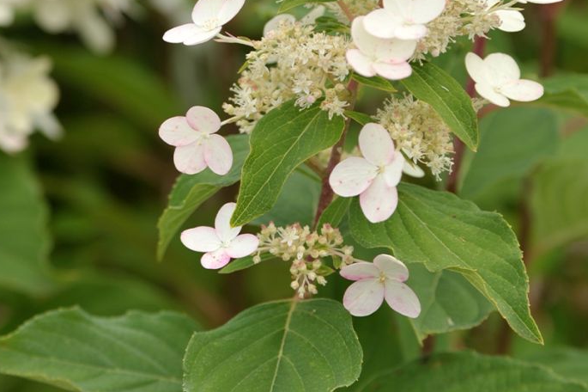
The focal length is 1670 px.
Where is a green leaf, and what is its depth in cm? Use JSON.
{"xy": [100, 355], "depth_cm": 59.0}
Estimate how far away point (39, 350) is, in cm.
58.9
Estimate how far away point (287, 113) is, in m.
0.521
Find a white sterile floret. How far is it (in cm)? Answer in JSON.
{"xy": [372, 174], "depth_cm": 51.1}
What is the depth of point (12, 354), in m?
0.584
